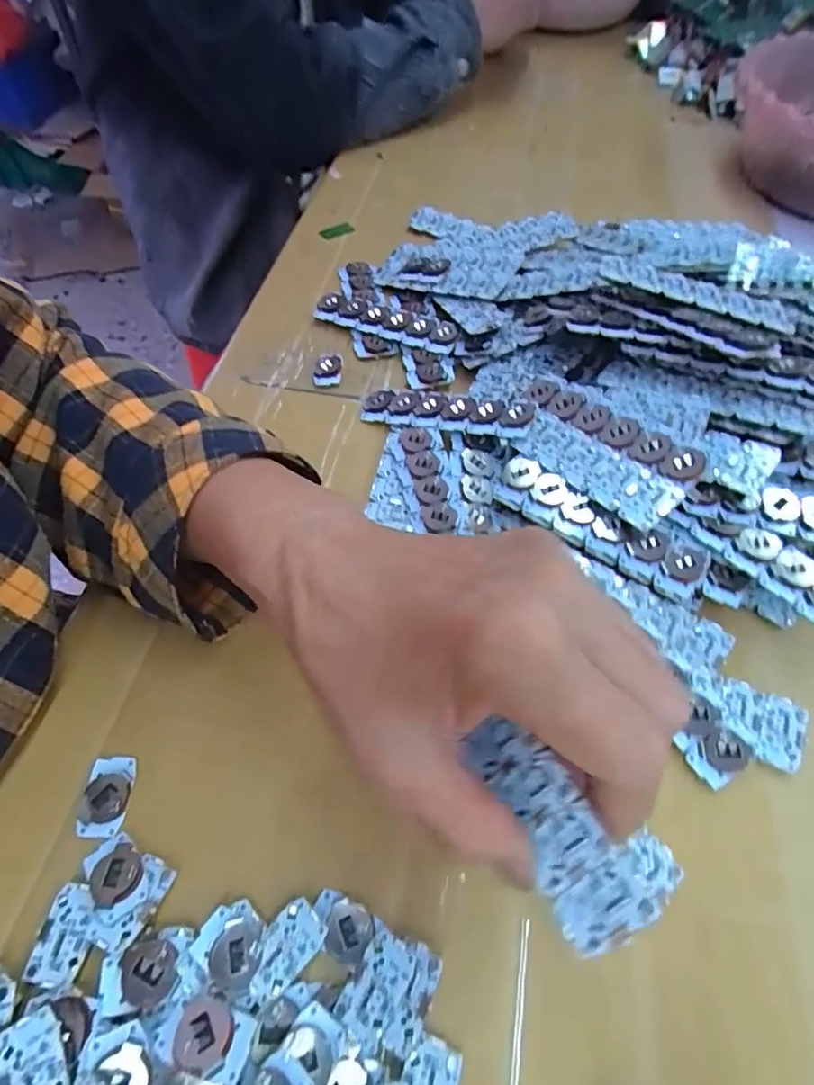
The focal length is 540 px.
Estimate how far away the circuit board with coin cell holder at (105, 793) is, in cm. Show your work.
Edges: (117, 756), (93, 838)
True size ≈ 3.5 cm
Size in the image = sqrt((117 - 93)^2 + (838 - 756)^2) = 85 px
Distance = focal length * true size / size in the image = 540 * 3.5 / 85 = 22.2 cm
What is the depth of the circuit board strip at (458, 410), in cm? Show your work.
Edges: (364, 403), (532, 421)
True size ≈ 10.1 cm
Size in the image = sqrt((532 - 364)^2 + (421 - 403)^2) = 169 px
Distance = focal length * true size / size in the image = 540 * 10.1 / 169 = 32.3 cm
